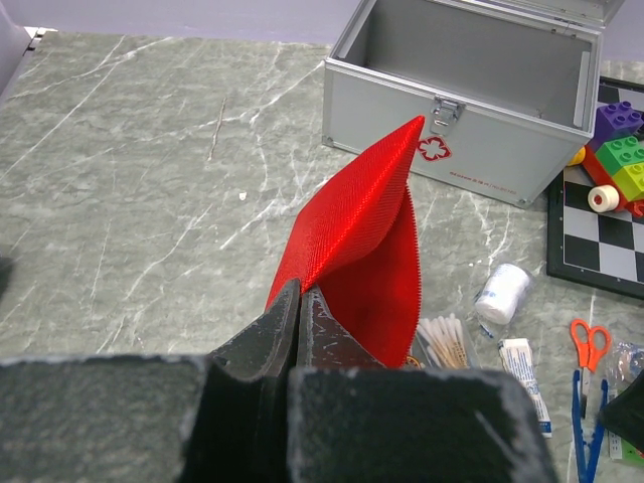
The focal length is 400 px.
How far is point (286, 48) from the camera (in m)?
0.560
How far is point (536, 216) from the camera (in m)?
0.439
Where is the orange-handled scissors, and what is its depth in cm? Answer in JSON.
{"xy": [591, 354], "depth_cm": 36.7}
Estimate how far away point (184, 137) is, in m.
0.479
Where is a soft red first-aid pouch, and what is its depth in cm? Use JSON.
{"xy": [352, 246], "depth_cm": 15.2}
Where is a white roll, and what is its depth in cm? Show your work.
Pixel: (504, 291)
Endpoints: (488, 319), (517, 267)
Apparent size = √((517 - 488)² + (319 - 267)²) = 60 px
Actual size ≈ 5.8 cm
Depth = focal length · actual size / apparent size = 400 · 5.8 / 60 = 38.7 cm
